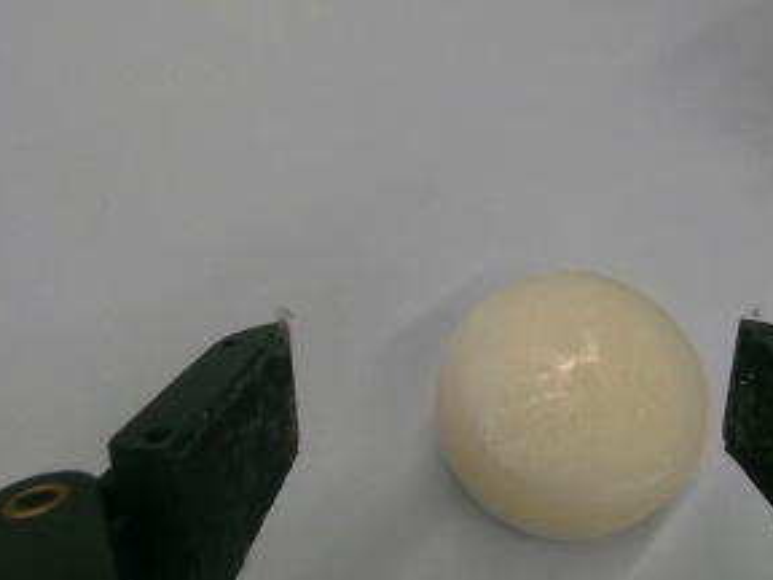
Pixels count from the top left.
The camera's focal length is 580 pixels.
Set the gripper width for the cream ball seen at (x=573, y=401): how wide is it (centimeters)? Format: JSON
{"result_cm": 6.4}
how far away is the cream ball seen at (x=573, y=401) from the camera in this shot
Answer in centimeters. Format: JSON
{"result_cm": 13.3}
